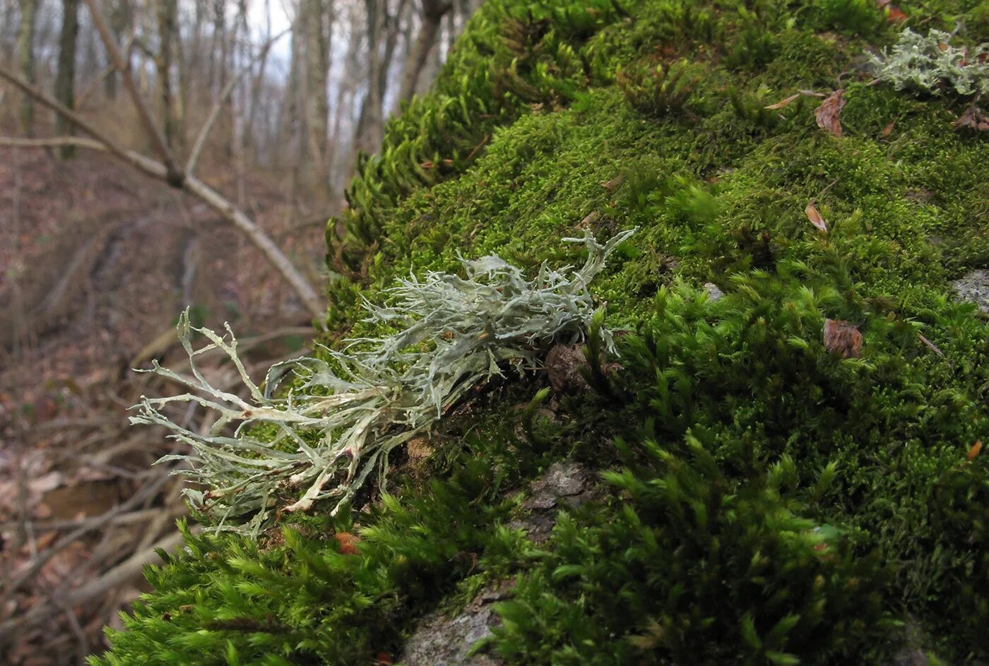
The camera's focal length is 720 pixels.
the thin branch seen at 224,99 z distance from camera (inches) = 33.7
